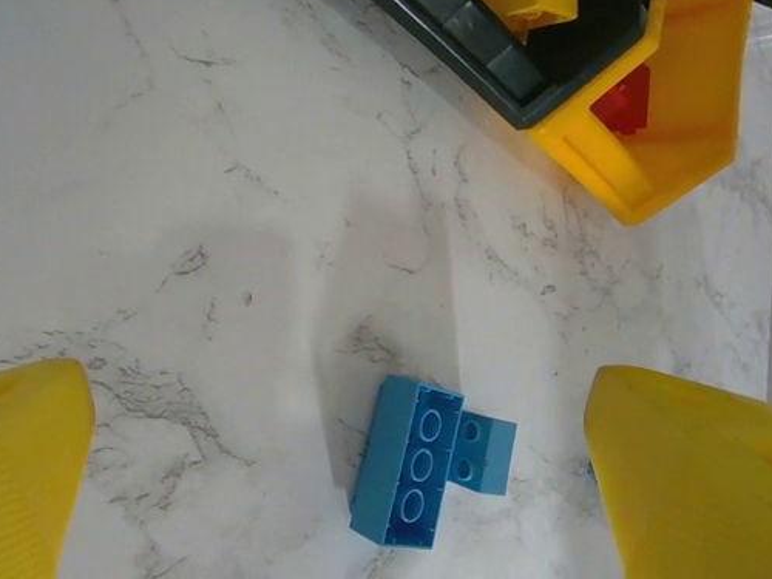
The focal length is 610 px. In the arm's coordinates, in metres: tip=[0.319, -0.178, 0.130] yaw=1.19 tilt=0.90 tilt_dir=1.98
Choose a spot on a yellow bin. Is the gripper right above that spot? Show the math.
Yellow bin: pixel (694, 42)
Where the gripper would land: (83, 320)
Gap right in the image ≈ 0.338 m
Gap up in the image ≈ 0.152 m
Image right, in the arm's axes = (cos(yaw), sin(yaw)) = (cos(1.19), sin(1.19)) = (0.372, 0.928)
Image up, in the arm's axes = (-sin(yaw), cos(yaw)) = (-0.928, 0.372)
Move = gap right × image right + gap up × image up = 0.338 × (0.372, 0.928) + 0.152 × (-0.928, 0.372) = (-0.015, 0.370) m
Target = tip + move = (0.319, -0.178) + (-0.015, 0.370) = (0.304, 0.192) m
Distance to move = √((-0.015)² + 0.370²) = 0.370 m
Lined up (within 0.02 m)? 0.370 ≥ 0.02, so no
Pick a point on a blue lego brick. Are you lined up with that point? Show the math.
Blue lego brick: pixel (416, 420)
Where the gripper would land: (83, 320)
Gap right in the image ≈ 0.128 m
Gap up in the image ≈ -0.047 m
Image right, in the arm's axes = (cos(yaw), sin(yaw)) = (cos(1.19), sin(1.19)) = (0.372, 0.928)
Image up, in the arm's axes = (-sin(yaw), cos(yaw)) = (-0.928, 0.372)
Move = gap right × image right + gap up × image up = 0.128 × (0.372, 0.928) + (-0.047) × (-0.928, 0.372) = (0.091, 0.101) m
Target = tip + move = (0.319, -0.178) + (0.091, 0.101) = (0.410, -0.077) m
Distance to move = √(0.091² + 0.101²) = 0.136 m
Lined up (within 0.02 m)? 0.136 ≥ 0.02, so no
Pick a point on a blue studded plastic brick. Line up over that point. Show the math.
Blue studded plastic brick: pixel (484, 443)
Where the gripper would land: (83, 320)
Gap right in the image ≈ 0.161 m
Gap up in the image ≈ -0.060 m
Image right, in the arm's axes = (cos(yaw), sin(yaw)) = (cos(1.19), sin(1.19)) = (0.372, 0.928)
Image up, in the arm's axes = (-sin(yaw), cos(yaw)) = (-0.928, 0.372)
Move = gap right × image right + gap up × image up = 0.161 × (0.372, 0.928) + (-0.060) × (-0.928, 0.372) = (0.116, 0.127) m
Target = tip + move = (0.319, -0.178) + (0.116, 0.127) = (0.435, -0.051) m
Distance to move = √(0.116² + 0.127²) = 0.172 m
Lined up before the move (within 0.02 m)? 0.172 ≥ 0.02, so no
